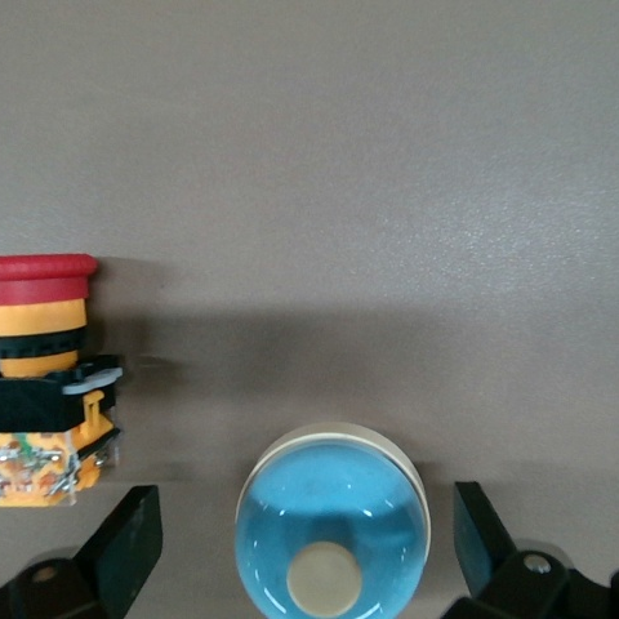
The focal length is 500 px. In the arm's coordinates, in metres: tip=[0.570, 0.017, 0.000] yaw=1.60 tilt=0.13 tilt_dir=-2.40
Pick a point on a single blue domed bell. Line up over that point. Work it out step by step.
Single blue domed bell: pixel (330, 521)
Going straight down, the gripper lands at: (306, 493)
Offset right in the picture ≈ 0.011 m
Offset up in the picture ≈ 0.001 m
Picture right, in the arm's axes = (cos(yaw), sin(yaw)) = (cos(1.60), sin(1.60)) = (-0.029, 1.000)
Picture up, in the arm's axes = (-sin(yaw), cos(yaw)) = (-1.000, -0.029)
Move = offset right * picture right + offset up * picture up = 0.011 * (-0.029, 1.000) + 0.001 * (-1.000, -0.029) = (-0.001, 0.011) m
Target = tip + move = (0.570, 0.017) + (-0.001, 0.011) = (0.569, 0.028) m
Distance to move = sqrt((-0.001)^2 + 0.011^2) = 0.011 m
Lined up before moving (within 0.02 m)? 0.011 < 0.02, so yes
